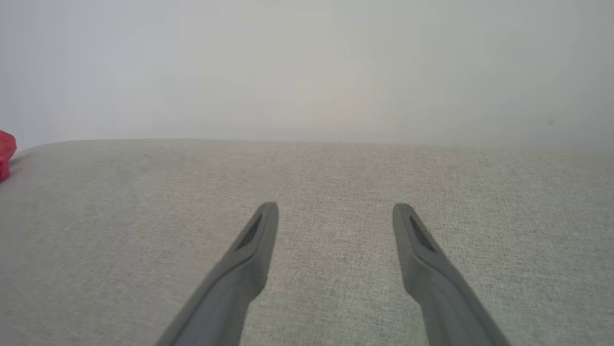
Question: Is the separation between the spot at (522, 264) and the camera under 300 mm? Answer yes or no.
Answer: Yes

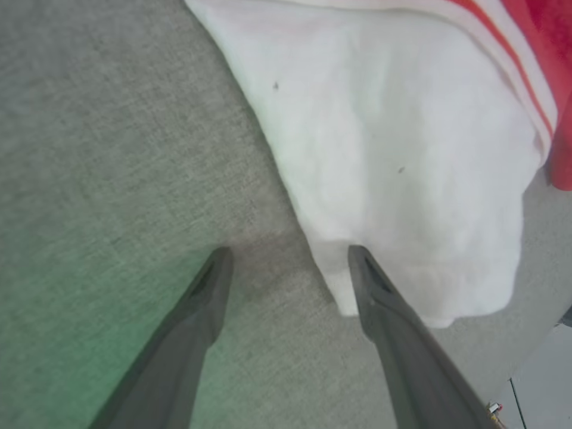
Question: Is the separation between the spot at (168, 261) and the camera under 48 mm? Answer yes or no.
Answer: No

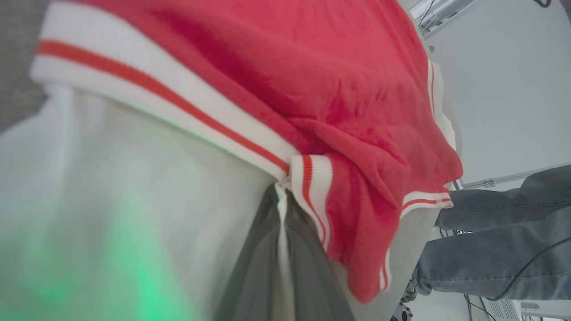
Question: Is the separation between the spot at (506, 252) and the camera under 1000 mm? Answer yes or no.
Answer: Yes

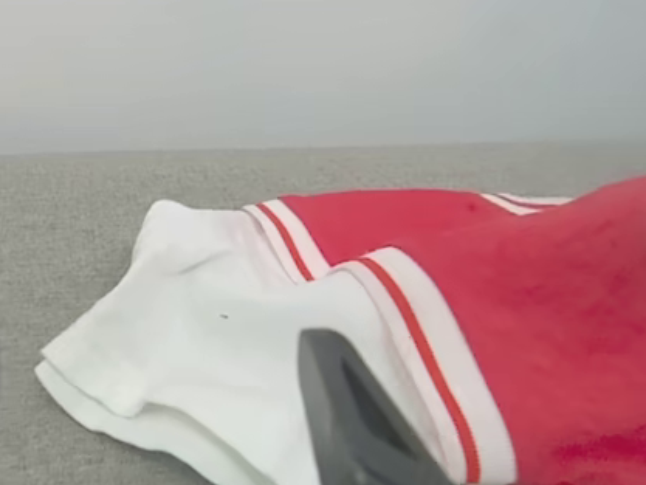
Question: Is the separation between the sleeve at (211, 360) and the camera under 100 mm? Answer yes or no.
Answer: No

